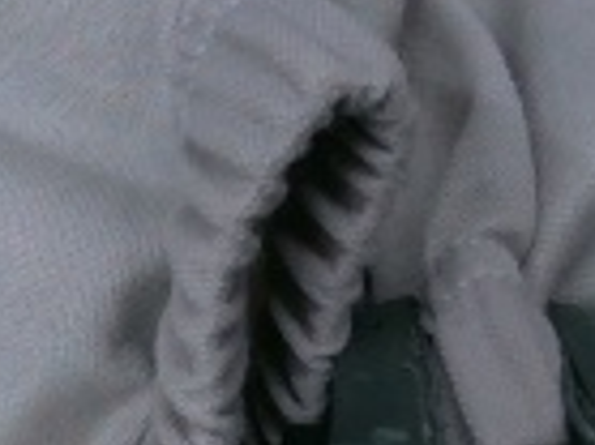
**Question:** i need the depth for the point at (421, 228)
I need it in millimeters.
**Answer:** The camera is 104 mm from the point at (421, 228).

**Question:** Can you tell how far the point at (357, 434) is from the camera in millimeters?
**Answer:** The depth is 77 mm.

**Question:** closer to camera: the point at (558, 310) or the point at (10, 121)?
**Answer:** The point at (558, 310), by the look of it.

**Question:** What distance separates the point at (44, 378) from the camera in millimeters?
**Answer:** I'd estimate 116 mm.

**Question:** Compute the norm of the vector from the point at (44, 378) to the point at (100, 250). I need it in millimeters.
**Answer:** 18 mm or so.

